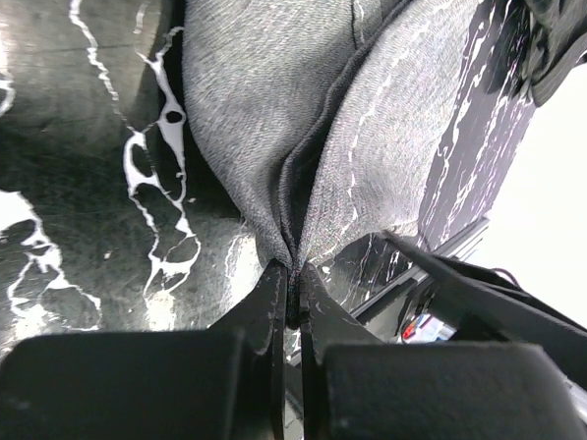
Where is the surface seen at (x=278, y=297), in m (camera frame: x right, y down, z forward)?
(-0.004, 0.021, 0.107)

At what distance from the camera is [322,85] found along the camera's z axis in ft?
0.567

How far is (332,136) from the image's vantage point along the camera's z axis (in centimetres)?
17.2

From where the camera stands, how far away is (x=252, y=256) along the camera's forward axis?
0.216 metres

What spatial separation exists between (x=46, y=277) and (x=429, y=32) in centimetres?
22.5

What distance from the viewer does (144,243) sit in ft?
0.509

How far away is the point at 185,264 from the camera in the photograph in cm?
17.8

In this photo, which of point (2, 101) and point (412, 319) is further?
point (412, 319)

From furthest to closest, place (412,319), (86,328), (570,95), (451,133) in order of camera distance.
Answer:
(570,95) > (412,319) > (451,133) > (86,328)

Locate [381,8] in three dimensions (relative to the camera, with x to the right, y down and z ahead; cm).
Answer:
(4.4, -10.6, 18.9)

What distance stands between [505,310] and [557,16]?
364mm

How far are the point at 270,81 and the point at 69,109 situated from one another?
71 mm

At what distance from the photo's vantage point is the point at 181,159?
15.1 cm

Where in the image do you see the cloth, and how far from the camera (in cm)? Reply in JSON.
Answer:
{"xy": [280, 96], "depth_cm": 15.4}

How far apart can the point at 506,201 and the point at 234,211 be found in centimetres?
75.7

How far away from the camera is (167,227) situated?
161 mm

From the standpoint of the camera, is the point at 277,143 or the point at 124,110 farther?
the point at 277,143

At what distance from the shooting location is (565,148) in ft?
2.251
